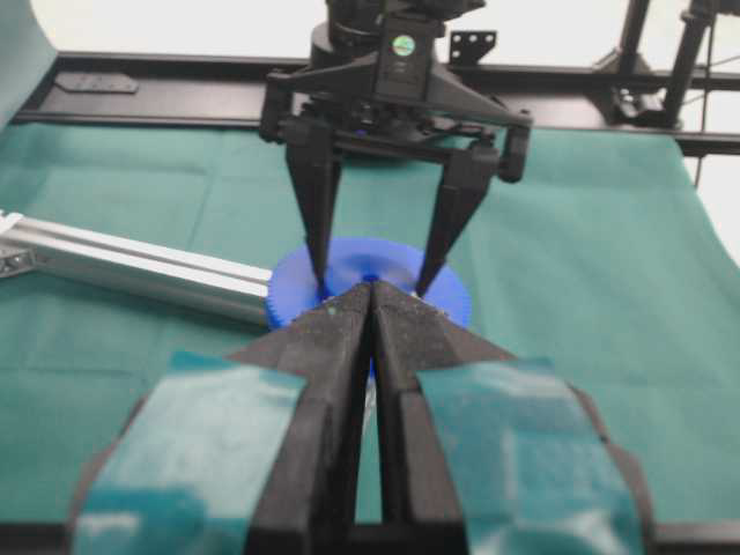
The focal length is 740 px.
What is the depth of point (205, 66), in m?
0.755
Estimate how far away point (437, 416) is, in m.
0.062
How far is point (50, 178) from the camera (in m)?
0.592
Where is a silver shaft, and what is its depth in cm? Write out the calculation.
Position in the image: (209, 283)
Opposite edges: (128, 291), (137, 241)
Apparent size = sqrt((137 - 128)^2 + (291 - 241)^2) = 51 px
True size ≈ 3.3 cm
Depth = focal length * true size / apparent size = 740 * 3.3 / 51 = 47.9 cm
